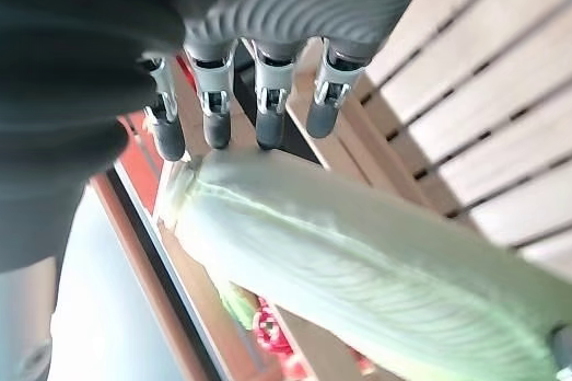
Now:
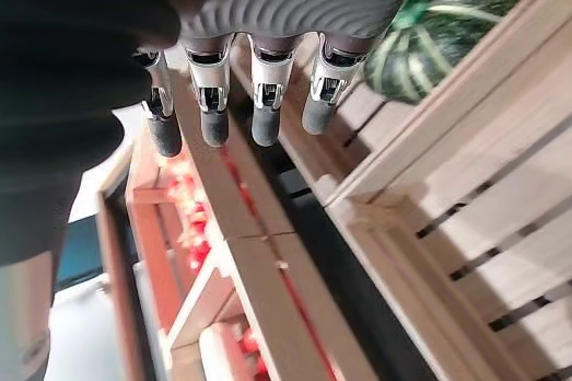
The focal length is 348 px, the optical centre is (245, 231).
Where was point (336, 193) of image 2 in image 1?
hidden
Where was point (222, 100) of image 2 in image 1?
on the gripper
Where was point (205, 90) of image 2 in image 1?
on the gripper
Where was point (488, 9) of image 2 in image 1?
out of view
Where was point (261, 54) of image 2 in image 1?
on the gripper
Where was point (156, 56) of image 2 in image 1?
on the gripper
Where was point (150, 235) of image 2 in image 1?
hidden
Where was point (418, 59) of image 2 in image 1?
out of view
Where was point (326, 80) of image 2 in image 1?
on the gripper
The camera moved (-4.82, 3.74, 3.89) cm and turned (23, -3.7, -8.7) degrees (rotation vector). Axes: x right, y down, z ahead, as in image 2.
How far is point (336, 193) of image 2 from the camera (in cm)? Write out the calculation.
Same point in image 1: hidden, so can't triangulate
Estimated depth ≈ 54.0 cm
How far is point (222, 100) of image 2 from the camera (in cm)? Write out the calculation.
Same point in image 1: it moves with the camera, so can't triangulate
Estimated depth ≈ 16.4 cm
